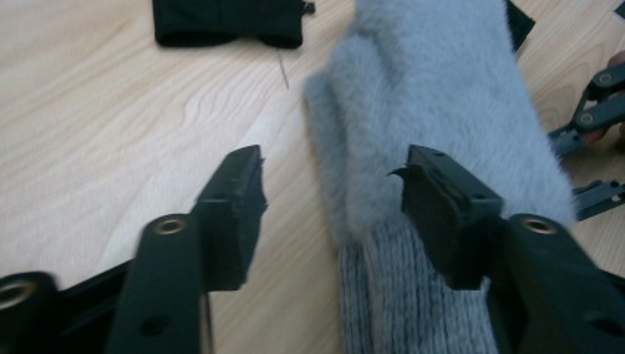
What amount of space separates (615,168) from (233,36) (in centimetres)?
28.6

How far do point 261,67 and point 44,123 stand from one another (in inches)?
4.76

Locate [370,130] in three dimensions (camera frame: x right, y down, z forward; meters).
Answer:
(0.029, -0.023, 0.161)

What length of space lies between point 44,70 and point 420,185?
0.676ft

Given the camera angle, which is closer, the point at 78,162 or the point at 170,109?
the point at 78,162

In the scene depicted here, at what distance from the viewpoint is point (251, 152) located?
0.103 m

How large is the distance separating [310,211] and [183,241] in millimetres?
107

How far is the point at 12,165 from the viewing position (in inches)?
5.98

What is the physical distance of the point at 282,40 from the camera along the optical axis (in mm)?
210

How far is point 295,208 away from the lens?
0.560 ft

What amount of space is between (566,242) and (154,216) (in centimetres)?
15.8

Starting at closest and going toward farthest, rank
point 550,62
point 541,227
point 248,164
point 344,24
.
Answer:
point 541,227 → point 248,164 → point 344,24 → point 550,62

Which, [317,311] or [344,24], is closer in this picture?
[317,311]

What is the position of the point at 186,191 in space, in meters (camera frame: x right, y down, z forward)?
(-0.065, 0.007, 0.163)

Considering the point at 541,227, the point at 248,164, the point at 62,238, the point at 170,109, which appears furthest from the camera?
the point at 170,109

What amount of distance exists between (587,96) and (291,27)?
6.94 inches

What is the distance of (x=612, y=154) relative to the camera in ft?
0.780

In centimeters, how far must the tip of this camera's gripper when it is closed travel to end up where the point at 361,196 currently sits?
4.1

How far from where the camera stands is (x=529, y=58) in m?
0.266

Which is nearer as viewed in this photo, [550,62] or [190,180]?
[190,180]

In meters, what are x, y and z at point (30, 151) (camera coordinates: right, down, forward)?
(-0.139, -0.013, 0.156)

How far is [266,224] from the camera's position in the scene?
16.4cm

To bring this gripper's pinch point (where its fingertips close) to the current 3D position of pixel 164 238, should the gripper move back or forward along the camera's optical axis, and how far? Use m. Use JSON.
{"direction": "back", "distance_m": 0.043}

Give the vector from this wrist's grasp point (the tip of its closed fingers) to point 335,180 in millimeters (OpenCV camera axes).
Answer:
(2, 0, 62)

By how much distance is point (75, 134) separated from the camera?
0.538ft

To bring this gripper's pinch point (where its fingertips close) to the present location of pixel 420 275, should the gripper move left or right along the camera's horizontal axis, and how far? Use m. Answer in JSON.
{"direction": "right", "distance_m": 0.034}

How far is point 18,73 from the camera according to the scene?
0.561 ft
